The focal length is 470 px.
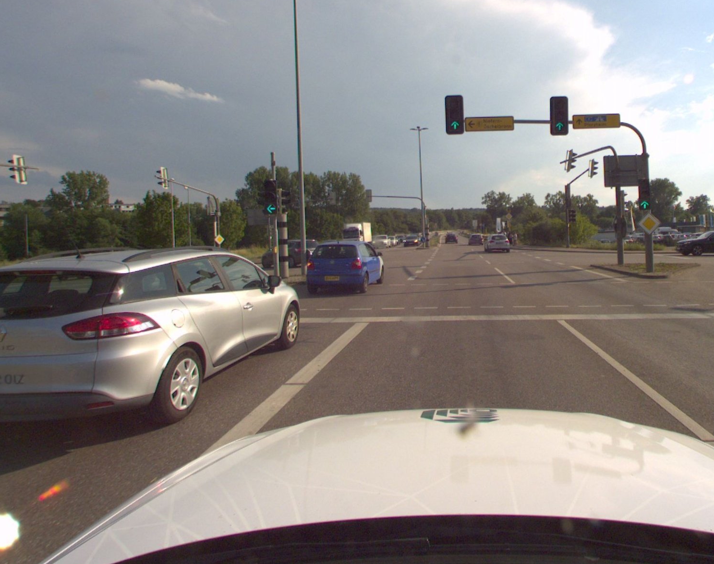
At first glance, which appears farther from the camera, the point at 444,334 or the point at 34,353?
the point at 444,334

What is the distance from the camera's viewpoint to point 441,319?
8309 mm

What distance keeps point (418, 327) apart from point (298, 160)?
1211cm

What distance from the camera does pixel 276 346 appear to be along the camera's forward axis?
6.55m

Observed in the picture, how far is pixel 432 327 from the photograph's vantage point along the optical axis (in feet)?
25.1

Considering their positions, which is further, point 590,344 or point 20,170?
point 20,170

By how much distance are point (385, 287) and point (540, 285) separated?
4700mm

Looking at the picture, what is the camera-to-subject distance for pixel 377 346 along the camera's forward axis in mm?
6661

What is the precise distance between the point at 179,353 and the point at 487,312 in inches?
238

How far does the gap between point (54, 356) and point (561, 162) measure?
27.9 m

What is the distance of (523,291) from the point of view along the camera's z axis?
38.8 ft

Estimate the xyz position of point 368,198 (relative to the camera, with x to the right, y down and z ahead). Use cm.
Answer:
(147, -873, 4995)

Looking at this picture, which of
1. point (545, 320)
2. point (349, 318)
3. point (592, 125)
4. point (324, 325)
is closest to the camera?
point (545, 320)

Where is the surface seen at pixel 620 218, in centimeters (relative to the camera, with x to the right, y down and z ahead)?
(1161, -266, 1859)

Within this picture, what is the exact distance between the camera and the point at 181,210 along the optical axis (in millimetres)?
63067

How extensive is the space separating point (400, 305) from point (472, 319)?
8.12 ft

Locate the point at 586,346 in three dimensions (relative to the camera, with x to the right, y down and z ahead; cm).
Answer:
(313, 89, 595)

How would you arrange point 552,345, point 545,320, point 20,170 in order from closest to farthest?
1. point 552,345
2. point 545,320
3. point 20,170

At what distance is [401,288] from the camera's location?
1393 centimetres

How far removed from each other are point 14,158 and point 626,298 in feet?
92.2

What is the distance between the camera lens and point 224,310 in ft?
17.0

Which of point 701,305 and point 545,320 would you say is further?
point 701,305

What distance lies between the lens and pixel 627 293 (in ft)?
35.6
